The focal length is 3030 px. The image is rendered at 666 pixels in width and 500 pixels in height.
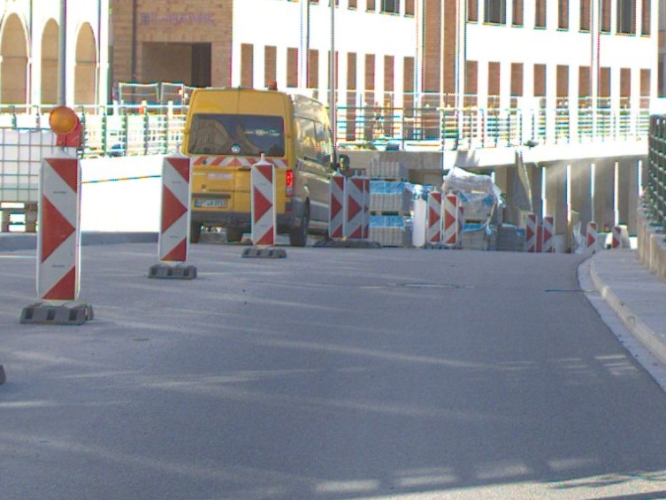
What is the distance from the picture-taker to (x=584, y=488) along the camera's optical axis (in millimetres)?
12640

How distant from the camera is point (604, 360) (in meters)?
19.3

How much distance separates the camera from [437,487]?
1249 centimetres

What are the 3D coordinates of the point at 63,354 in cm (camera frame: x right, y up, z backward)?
(-166, -63, -1872)

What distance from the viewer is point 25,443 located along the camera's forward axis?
13.7m

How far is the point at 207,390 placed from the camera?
649 inches

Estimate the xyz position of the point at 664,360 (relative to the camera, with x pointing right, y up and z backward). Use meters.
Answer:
(2.12, -0.70, -19.37)

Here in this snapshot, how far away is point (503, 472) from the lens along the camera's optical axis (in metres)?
13.2

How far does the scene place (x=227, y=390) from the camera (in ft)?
54.3

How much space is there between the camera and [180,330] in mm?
20743

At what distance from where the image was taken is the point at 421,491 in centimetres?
1238
